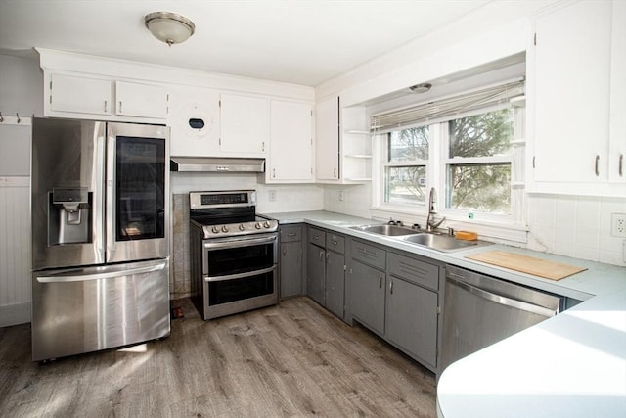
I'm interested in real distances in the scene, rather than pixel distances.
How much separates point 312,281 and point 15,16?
3110mm

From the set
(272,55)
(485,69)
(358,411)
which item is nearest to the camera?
(358,411)

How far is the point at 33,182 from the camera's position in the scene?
94.0 inches

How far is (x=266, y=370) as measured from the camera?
8.02 ft

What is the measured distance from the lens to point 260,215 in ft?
12.9

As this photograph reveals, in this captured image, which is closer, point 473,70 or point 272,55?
point 473,70

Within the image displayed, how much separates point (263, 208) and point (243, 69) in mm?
1537

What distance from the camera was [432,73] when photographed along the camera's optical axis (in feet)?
8.42

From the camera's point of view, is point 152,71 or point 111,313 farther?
point 152,71

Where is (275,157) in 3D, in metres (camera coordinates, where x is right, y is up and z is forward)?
(-0.41, 0.57, 3.89)

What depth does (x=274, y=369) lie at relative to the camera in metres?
2.46

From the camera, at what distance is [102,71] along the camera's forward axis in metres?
3.06

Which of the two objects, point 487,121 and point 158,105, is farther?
point 158,105

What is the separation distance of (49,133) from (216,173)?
1.67 meters

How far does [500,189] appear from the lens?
2.53 m

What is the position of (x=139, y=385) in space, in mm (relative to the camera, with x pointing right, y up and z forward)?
(-1105, -1120, 2268)

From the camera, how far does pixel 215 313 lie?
3.23m

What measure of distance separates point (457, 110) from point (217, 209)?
2482mm

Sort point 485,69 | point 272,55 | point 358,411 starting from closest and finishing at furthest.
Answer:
point 358,411 < point 485,69 < point 272,55

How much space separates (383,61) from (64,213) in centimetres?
274

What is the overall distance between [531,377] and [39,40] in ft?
11.8

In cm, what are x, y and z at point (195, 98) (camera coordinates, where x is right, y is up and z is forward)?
(-114, 107, 345)

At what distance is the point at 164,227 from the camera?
9.21ft
